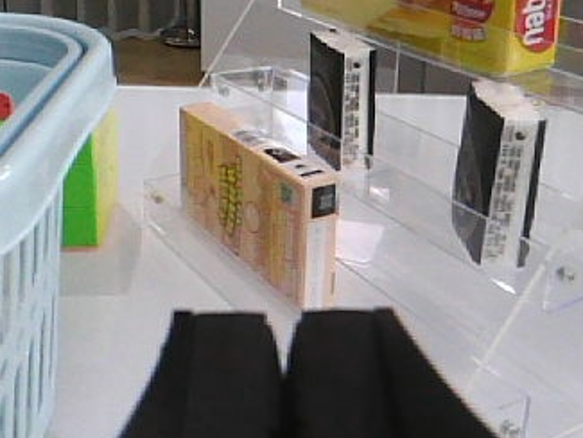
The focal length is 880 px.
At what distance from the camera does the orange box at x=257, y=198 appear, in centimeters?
52.0 centimeters
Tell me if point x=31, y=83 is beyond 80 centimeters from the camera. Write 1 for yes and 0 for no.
0
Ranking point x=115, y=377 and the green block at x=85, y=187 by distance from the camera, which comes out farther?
The green block at x=85, y=187
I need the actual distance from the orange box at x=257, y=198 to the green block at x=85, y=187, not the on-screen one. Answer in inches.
4.7 inches
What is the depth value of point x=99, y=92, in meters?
0.323 meters
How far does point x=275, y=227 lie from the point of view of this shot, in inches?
20.0 inches
